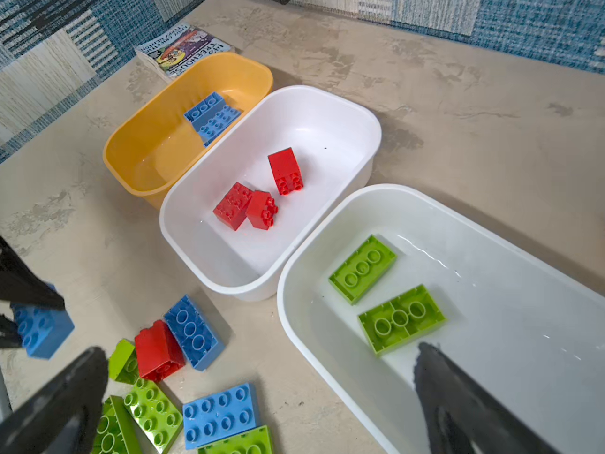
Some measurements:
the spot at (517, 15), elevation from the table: 1 inch.
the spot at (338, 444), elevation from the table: 0 inches.
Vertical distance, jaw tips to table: 9 inches.
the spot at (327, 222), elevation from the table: 3 inches.
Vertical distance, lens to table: 13 inches.
